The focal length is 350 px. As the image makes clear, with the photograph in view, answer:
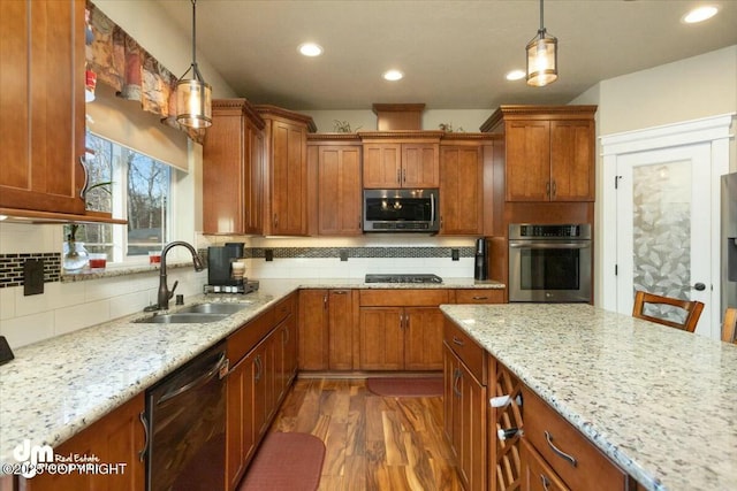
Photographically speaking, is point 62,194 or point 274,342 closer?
point 62,194

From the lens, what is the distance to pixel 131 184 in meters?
2.20

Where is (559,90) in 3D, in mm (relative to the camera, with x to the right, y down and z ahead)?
(1841, -1502, 3381)

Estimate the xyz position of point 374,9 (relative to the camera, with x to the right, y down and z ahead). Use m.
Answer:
(0.04, -1.49, 2.21)

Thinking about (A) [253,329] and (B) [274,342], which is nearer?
(A) [253,329]

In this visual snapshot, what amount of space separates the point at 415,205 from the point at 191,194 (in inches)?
78.2

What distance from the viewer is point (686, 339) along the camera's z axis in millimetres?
1361

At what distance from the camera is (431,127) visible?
387 cm

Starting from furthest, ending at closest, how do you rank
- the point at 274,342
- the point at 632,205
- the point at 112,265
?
the point at 632,205
the point at 274,342
the point at 112,265

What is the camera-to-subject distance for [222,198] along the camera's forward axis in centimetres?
274

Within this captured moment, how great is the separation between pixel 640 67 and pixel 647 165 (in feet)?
2.68

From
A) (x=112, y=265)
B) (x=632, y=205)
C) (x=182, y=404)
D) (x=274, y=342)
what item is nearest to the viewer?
(x=182, y=404)

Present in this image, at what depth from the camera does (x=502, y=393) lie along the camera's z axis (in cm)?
133

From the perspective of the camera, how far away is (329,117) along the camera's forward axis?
12.7 feet

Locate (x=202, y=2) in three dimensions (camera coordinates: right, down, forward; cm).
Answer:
(-101, -147, 212)

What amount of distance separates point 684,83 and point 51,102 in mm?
4043

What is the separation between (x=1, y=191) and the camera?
0.86 meters

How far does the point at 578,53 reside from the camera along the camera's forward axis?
2.73m

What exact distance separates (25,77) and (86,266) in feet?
3.29

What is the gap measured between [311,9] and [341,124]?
1.54m

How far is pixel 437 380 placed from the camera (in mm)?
3279

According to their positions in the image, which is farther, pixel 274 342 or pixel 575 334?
pixel 274 342

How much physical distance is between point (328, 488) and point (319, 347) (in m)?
1.53
